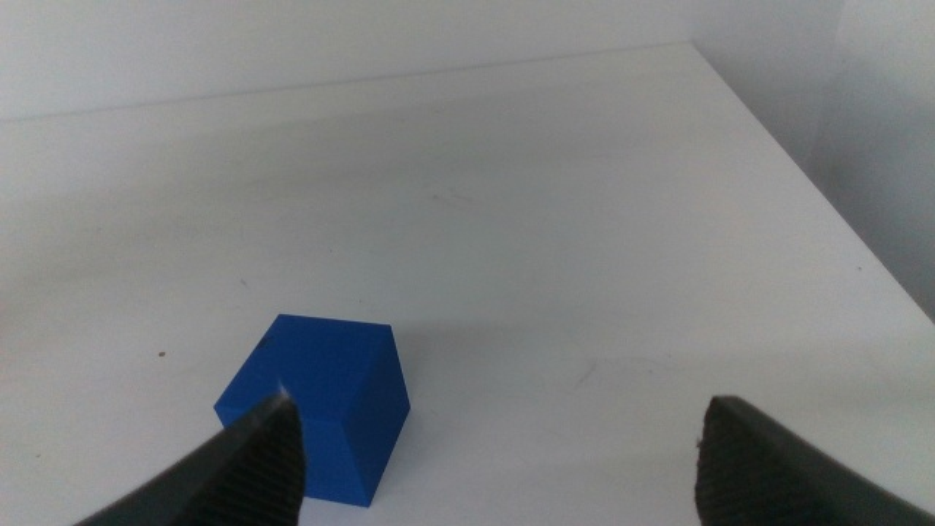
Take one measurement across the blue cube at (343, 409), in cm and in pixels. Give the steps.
Actual size ≈ 6.8 cm
Edges: (243, 366), (399, 433)
Size in pixels = √((399 − 243)² + (433 − 366)²) = 170 px
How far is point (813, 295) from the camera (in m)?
0.312
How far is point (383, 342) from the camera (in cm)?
25.1
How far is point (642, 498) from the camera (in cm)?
23.9
